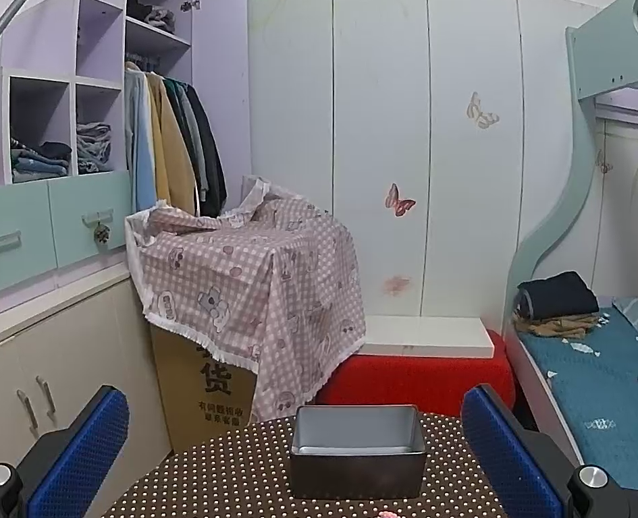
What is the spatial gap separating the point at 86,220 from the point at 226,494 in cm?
94.7

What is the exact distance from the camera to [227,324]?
1062 millimetres

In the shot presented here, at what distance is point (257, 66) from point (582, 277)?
1.707 m

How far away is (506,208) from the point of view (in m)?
1.622

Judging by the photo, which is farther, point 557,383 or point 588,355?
point 588,355

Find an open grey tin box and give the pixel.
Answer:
[356,452]

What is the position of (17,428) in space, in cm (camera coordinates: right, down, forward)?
(-65.2, 36.6, 67.5)

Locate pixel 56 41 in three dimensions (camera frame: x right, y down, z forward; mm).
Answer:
(-772, -663, 940)

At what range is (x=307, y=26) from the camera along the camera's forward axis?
62.86 inches

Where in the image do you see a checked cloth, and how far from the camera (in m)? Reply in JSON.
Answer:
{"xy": [250, 286], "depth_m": 1.047}

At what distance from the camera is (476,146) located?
1.592 meters

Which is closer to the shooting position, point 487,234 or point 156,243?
point 156,243

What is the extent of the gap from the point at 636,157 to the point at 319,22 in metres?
1.516

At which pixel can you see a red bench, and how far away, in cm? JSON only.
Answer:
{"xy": [412, 381], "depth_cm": 148.7}

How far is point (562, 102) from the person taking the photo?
1.462m

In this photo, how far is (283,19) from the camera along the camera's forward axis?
160.4 cm

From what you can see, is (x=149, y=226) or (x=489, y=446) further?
(x=149, y=226)

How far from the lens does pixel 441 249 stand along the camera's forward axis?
1.719 meters

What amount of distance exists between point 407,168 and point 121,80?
1146mm

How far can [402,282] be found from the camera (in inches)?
70.14
